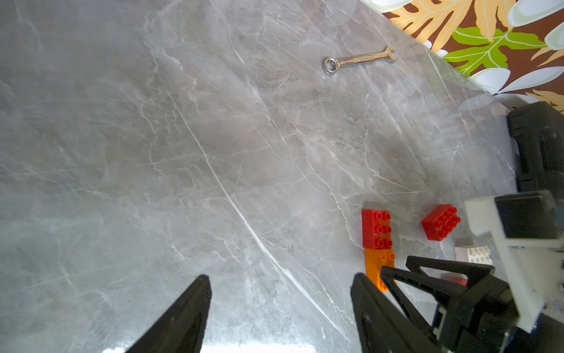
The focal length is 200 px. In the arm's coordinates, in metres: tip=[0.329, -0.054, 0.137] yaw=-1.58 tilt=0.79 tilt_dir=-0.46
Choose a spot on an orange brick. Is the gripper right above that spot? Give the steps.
Orange brick: at (379, 258)
Going straight down, the gripper lands at: (232, 253)
Error right in the image ≈ 0.183 m
Error up in the image ≈ -0.013 m
Image right, in the arm's axes = (cos(yaw), sin(yaw)) = (cos(-1.58), sin(-1.58)) = (-0.009, -1.000)
Image up, in the arm's axes = (-sin(yaw), cos(yaw)) = (1.000, -0.009)
Move = error right × image right + error up × image up = 0.183 × (-0.009, -1.000) + (-0.013) × (1.000, -0.009) = (-0.015, -0.183) m
New position = tip + move = (0.329, -0.054) + (-0.015, -0.183) = (0.314, -0.237) m
Length of the move = √((-0.015)² + (-0.183)²) = 0.184 m
Lined up (within 0.02 m)? 0.184 ≥ 0.02, so no
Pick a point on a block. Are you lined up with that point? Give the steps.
Block: at (439, 223)
Going straight down, the gripper lands at: (232, 253)
Error right in the image ≈ 0.318 m
Error up in the image ≈ 0.026 m
Image right, in the arm's axes = (cos(yaw), sin(yaw)) = (cos(-1.58), sin(-1.58)) = (-0.009, -1.000)
Image up, in the arm's axes = (-sin(yaw), cos(yaw)) = (1.000, -0.009)
Move = error right × image right + error up × image up = 0.318 × (-0.009, -1.000) + 0.026 × (1.000, -0.009) = (0.023, -0.318) m
New position = tip + move = (0.329, -0.054) + (0.023, -0.318) = (0.352, -0.372) m
Length of the move = √(0.023² + (-0.318)²) = 0.319 m
Lined up (within 0.02 m)? 0.319 ≥ 0.02, so no
